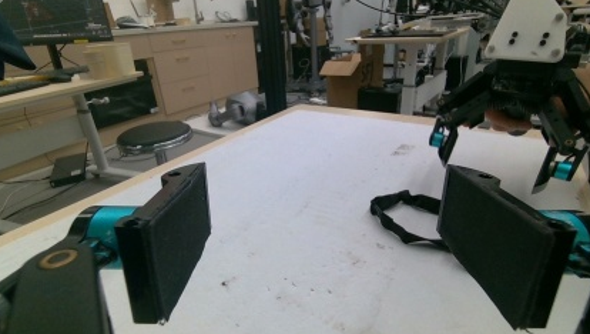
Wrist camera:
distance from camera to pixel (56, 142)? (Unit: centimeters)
167.3 centimeters
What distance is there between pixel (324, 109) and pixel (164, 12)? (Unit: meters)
2.887 meters
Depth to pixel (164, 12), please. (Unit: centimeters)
296.3 centimeters
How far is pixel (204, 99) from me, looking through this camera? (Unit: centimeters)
314.7 centimeters
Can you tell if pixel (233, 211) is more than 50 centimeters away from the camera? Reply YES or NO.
NO
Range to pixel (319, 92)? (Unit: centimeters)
358.8 centimeters
